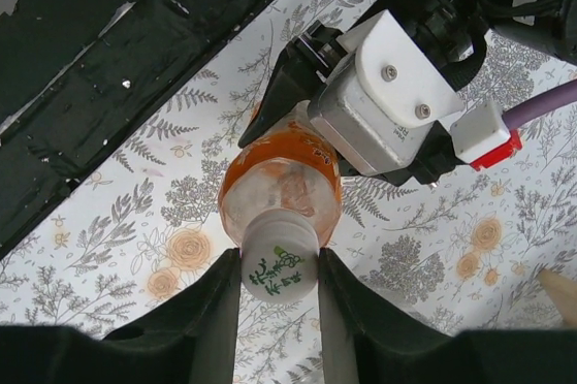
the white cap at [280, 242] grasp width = 0.03 m.
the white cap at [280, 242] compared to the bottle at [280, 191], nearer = The white cap.
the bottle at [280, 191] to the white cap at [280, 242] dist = 0.04 m.
